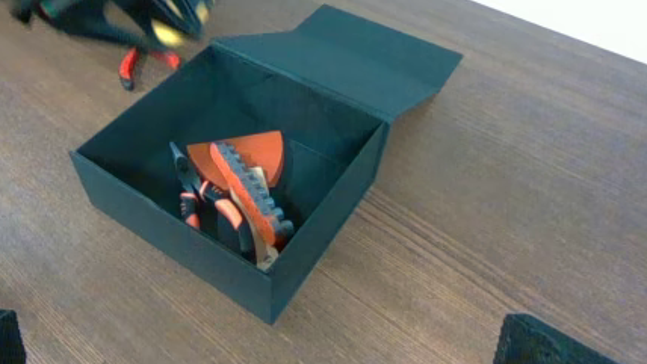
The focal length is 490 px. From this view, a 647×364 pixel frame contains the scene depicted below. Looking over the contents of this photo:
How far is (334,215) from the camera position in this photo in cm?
40.4

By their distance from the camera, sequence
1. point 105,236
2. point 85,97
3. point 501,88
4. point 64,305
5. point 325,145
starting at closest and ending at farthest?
point 64,305, point 105,236, point 325,145, point 85,97, point 501,88

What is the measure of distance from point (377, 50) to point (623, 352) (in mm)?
400

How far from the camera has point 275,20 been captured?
653mm

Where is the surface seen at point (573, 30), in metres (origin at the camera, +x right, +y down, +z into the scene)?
(0.323, -0.198, 0.675)

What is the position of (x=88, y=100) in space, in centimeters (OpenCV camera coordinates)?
(-26.9, -9.3, 52.8)

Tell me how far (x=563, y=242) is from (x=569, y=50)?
1.004ft

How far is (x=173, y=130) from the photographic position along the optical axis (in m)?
0.485

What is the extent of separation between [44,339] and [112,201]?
12.0 cm

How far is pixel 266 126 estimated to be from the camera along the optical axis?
0.517m

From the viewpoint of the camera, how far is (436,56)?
63.0cm

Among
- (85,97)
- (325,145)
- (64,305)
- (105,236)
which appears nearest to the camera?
(64,305)

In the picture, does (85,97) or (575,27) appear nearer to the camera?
(85,97)

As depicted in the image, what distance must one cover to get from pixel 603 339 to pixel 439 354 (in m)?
0.132

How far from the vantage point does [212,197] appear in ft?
1.422

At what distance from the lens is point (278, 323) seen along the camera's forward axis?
0.393 metres

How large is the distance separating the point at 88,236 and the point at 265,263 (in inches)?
6.52

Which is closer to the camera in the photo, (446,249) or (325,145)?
(446,249)

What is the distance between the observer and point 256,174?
1.490 feet

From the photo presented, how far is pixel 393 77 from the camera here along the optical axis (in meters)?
0.574

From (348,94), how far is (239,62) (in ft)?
0.368

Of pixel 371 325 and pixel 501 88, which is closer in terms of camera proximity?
pixel 371 325

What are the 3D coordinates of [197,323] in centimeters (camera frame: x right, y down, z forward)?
(-10.1, 11.3, 38.5)
